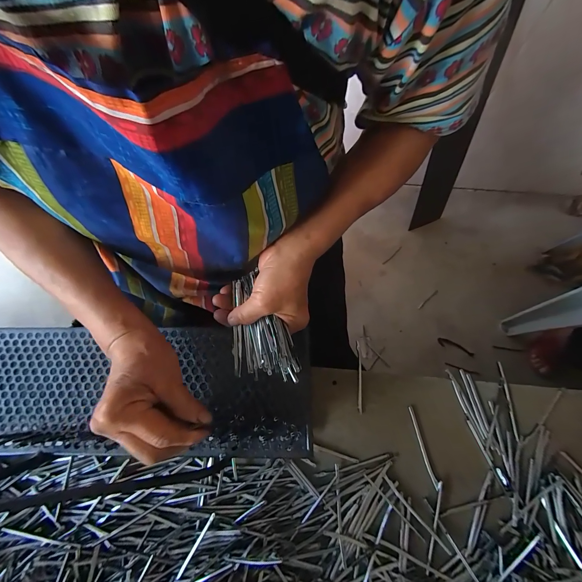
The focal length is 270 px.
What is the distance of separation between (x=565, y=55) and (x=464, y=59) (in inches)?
36.60

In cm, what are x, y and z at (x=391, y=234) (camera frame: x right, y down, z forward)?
(39.4, -22.2, 105.6)

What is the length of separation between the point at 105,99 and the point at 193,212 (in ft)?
0.271

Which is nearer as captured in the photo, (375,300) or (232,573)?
(232,573)

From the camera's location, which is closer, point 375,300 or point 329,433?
point 329,433

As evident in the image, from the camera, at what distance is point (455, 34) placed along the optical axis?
0.628 ft

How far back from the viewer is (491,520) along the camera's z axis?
33.8 cm

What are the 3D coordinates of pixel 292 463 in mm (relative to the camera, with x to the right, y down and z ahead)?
(3, 231, 363)

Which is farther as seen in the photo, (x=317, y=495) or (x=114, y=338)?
(x=317, y=495)

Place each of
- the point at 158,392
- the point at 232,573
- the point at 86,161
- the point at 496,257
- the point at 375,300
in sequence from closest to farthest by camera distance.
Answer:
the point at 86,161
the point at 158,392
the point at 232,573
the point at 375,300
the point at 496,257

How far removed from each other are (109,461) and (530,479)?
1.834 feet

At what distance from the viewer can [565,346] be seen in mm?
797

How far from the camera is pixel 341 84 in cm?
25.6

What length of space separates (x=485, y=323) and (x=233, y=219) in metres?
1.108

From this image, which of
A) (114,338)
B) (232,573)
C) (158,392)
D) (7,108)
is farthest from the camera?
(232,573)

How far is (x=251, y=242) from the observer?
243 mm

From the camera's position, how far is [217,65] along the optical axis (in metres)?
0.148

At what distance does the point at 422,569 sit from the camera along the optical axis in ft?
1.062

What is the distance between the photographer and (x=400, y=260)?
1.034 metres

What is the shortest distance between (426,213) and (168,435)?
3.616 ft

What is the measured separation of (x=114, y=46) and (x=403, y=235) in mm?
1063

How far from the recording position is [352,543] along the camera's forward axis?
333mm

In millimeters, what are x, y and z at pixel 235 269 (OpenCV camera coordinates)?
(-66, -25, 321)
